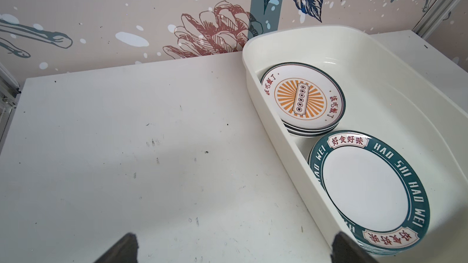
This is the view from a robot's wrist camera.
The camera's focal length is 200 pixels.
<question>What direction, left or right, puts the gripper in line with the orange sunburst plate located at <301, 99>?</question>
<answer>right</answer>
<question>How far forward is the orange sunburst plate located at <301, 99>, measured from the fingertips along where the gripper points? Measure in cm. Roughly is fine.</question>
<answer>34</answer>
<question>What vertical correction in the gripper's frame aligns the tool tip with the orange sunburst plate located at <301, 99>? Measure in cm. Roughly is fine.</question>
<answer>5 down</answer>
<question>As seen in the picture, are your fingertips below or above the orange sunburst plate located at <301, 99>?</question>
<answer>below</answer>
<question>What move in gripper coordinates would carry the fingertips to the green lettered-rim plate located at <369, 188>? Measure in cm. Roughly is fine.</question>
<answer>23 right; 15 down; 19 forward</answer>
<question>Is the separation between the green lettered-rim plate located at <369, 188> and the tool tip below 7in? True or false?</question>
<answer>false</answer>
